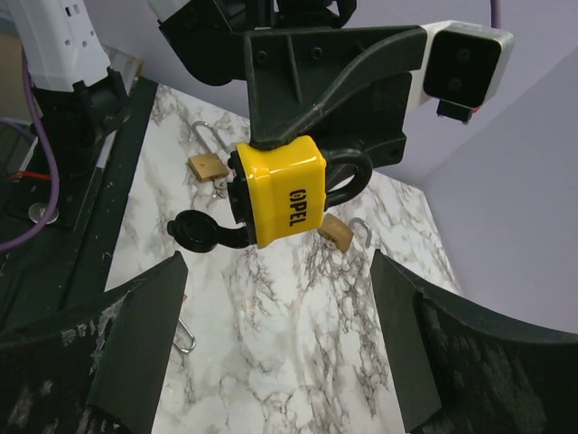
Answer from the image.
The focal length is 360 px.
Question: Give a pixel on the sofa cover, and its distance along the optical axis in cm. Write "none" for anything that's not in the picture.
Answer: none

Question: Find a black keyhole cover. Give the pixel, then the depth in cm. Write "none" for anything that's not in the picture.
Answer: (x=191, y=231), 15.8 centimeters

